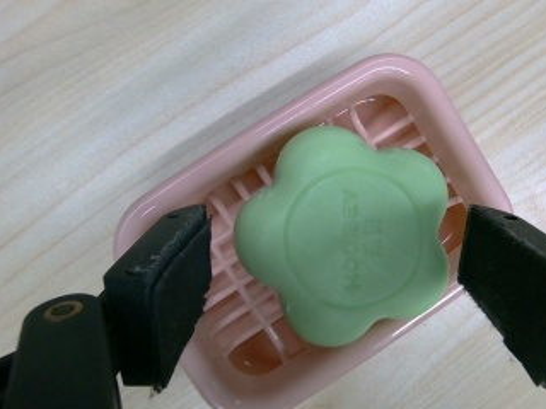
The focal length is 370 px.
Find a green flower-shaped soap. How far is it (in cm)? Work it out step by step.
Location: (347, 230)
Endpoints: (284, 147), (419, 314)
Size in pixels = √((419 - 284)² + (314 - 147)²) = 215 px
Real size ≈ 6.3 cm
Distance = focal length · real size / size in pixels = 370 · 6.3 / 215 = 10.8 cm
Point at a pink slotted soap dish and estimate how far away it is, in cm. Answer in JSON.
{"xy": [157, 205], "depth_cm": 12.1}
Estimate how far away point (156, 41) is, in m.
0.145
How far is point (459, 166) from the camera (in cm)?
13.1
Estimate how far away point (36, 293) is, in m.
0.145
